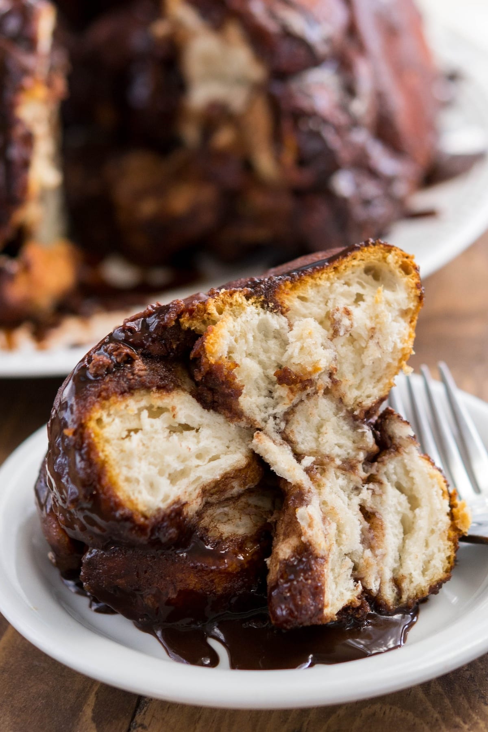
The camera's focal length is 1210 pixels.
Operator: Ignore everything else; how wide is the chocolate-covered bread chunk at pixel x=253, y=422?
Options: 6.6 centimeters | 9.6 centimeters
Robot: 9.6 centimeters
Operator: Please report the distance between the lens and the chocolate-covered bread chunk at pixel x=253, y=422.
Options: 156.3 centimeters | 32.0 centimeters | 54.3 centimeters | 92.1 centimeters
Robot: 32.0 centimeters
